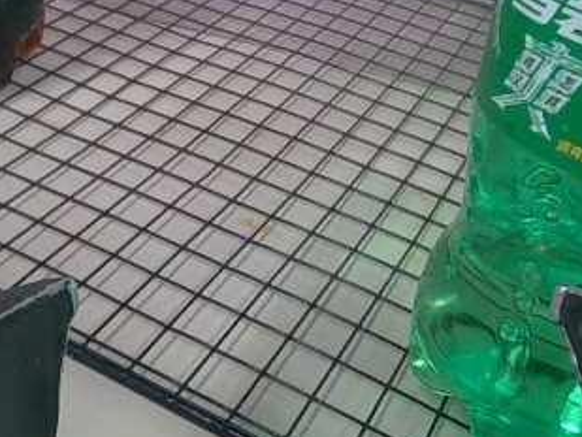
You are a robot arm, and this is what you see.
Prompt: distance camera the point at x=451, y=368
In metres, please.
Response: I'd estimate 0.161 m.

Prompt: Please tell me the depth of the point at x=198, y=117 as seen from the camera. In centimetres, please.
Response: I'd estimate 25.7 cm.

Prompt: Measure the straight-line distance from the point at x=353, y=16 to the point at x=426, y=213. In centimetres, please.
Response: Close to 13.9 cm.

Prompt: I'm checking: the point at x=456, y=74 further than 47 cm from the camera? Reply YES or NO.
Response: NO.

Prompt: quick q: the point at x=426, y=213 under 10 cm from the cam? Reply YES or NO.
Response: NO.

